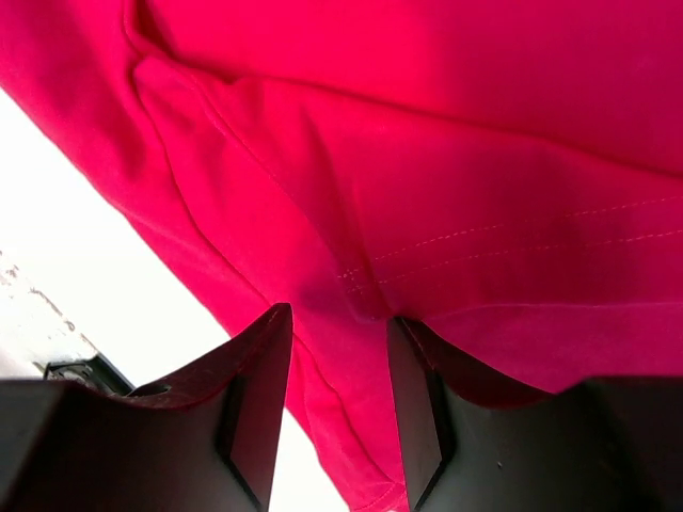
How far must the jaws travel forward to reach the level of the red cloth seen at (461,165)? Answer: roughly 0.8 centimeters
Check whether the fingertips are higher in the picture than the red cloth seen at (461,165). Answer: no
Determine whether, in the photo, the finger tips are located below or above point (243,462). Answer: above
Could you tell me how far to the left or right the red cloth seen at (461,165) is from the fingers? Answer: right 3.2 centimeters
